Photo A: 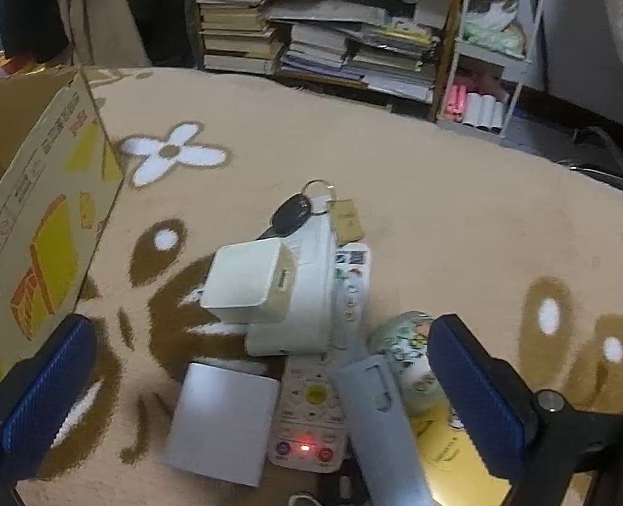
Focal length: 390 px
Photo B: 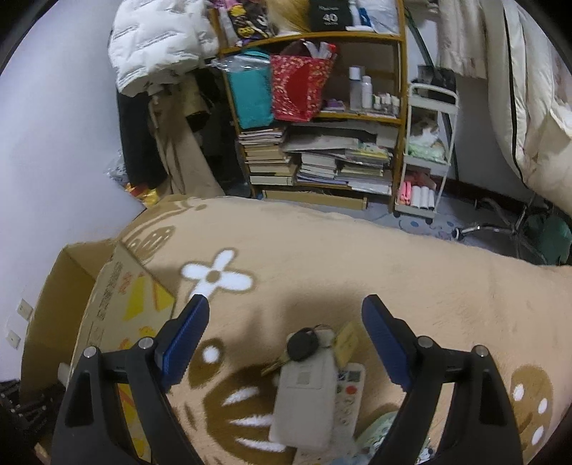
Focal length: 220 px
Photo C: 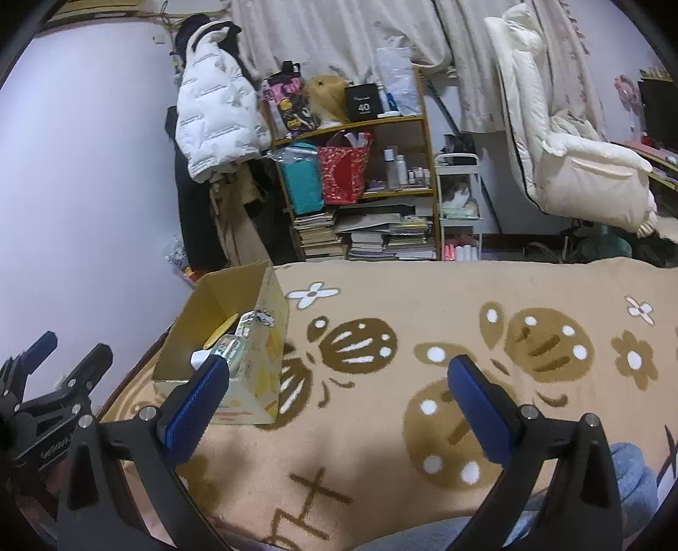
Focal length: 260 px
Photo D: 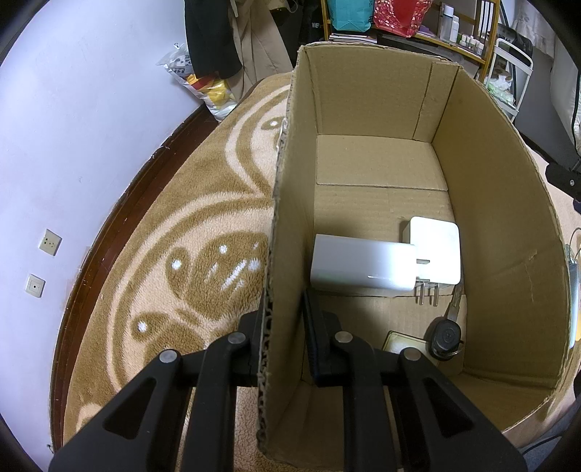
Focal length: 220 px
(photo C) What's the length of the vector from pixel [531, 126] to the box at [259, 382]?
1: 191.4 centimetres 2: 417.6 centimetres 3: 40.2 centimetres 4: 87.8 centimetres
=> 4
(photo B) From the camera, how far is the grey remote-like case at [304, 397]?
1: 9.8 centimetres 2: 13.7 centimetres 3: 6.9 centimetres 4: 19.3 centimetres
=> 2
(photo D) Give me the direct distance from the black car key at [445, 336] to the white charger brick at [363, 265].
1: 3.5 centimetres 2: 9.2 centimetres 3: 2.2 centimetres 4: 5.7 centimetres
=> 2
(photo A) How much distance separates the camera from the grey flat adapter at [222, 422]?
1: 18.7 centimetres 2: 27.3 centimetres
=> 1
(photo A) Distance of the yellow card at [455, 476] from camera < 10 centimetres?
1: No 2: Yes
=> 1
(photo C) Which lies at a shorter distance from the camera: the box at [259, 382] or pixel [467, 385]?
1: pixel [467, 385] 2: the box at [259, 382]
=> 1
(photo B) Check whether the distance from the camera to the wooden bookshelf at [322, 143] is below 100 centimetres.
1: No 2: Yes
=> 2
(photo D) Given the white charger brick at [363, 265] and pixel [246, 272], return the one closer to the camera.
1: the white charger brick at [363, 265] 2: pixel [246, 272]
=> 1
